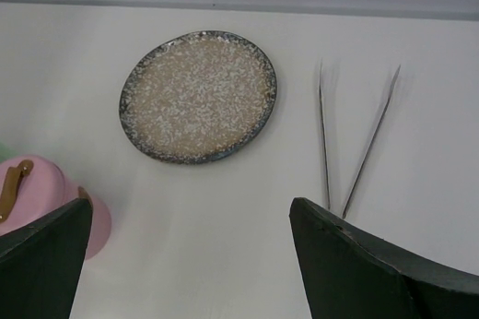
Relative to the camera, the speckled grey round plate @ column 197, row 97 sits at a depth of 24.8 inches.
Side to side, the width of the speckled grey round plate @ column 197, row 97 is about 10.8 inches.
